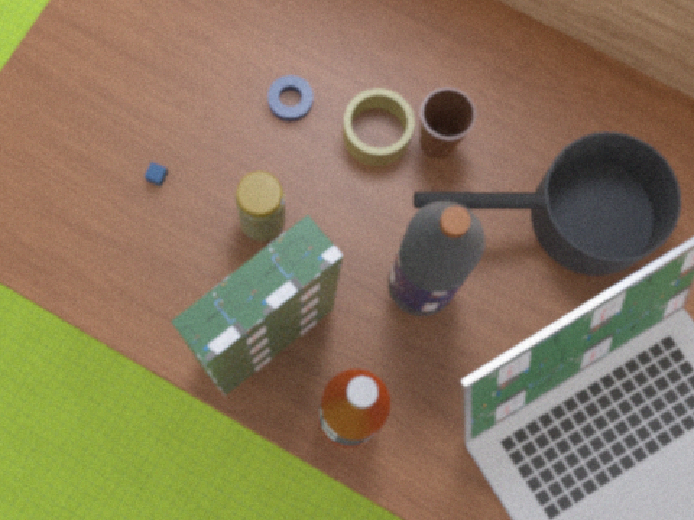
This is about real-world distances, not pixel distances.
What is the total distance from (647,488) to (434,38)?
662 mm

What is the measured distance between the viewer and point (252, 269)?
1.062 meters

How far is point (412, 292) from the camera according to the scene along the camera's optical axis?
4.097 feet

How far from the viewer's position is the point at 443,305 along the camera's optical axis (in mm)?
1318

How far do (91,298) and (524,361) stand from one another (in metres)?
0.565

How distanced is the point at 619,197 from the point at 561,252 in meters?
0.135

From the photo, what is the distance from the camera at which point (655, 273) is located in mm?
1186

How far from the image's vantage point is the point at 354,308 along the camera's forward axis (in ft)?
4.467

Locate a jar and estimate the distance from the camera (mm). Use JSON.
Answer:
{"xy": [260, 205], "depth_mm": 1257}

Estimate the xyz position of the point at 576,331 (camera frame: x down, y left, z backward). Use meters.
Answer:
(0.081, -0.260, -1.194)

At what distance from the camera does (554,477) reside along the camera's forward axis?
1.310 metres

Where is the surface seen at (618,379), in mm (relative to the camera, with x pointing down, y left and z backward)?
(151, -344, -1343)

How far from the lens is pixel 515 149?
4.670 ft

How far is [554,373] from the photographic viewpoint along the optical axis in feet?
4.196

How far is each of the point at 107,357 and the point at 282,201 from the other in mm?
889

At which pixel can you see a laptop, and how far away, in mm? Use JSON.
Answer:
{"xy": [616, 428], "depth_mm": 1328}

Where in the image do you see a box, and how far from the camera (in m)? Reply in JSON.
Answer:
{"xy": [262, 305], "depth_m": 1.054}
